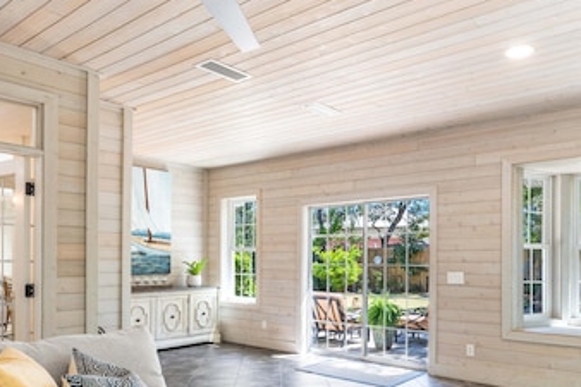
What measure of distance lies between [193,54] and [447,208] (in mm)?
2906

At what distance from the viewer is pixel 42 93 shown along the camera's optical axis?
3749 mm

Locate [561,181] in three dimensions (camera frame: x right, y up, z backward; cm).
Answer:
(271, 11, -473)

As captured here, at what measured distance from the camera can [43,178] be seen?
3.66m

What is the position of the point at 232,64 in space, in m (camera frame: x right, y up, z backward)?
(-0.39, 0.89, -3.70)

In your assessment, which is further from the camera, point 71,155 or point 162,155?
point 162,155

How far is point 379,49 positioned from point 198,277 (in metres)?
4.78

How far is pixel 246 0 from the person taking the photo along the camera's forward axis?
2.80 m

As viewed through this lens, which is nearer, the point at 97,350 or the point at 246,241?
the point at 97,350

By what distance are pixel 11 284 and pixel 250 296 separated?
3543 millimetres

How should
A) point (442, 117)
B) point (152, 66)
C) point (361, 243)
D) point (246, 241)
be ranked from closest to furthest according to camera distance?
point (152, 66)
point (442, 117)
point (361, 243)
point (246, 241)

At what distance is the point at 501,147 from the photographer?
4.70 m

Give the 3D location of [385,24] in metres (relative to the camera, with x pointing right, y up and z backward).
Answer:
(0.58, 0.97, -3.02)

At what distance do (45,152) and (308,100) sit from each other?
208 centimetres

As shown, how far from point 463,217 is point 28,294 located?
3.86 m

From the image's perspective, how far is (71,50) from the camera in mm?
3652

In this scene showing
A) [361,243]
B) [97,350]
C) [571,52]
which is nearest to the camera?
[97,350]

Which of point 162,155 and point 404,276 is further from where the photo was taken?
point 162,155

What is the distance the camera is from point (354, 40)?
324cm

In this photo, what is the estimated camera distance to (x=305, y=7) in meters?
2.86

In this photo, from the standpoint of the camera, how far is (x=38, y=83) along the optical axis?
12.3 feet

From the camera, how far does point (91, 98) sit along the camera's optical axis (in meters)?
3.99

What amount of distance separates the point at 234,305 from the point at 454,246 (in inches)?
134
